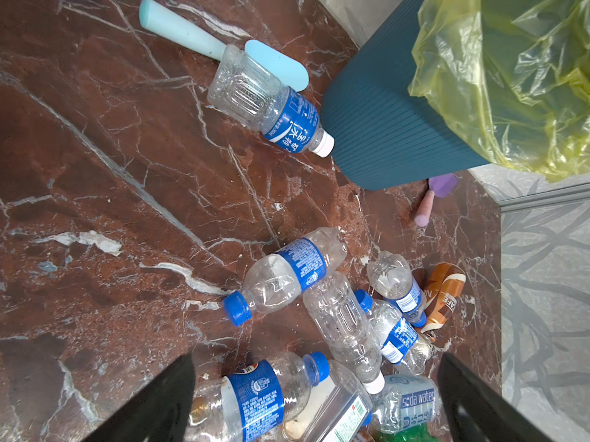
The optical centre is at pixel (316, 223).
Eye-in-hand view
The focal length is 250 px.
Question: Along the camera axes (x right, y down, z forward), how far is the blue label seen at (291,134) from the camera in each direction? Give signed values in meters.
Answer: (-0.030, -0.102, 0.305)

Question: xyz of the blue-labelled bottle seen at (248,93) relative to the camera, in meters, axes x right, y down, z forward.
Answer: (-0.072, -0.132, 0.272)

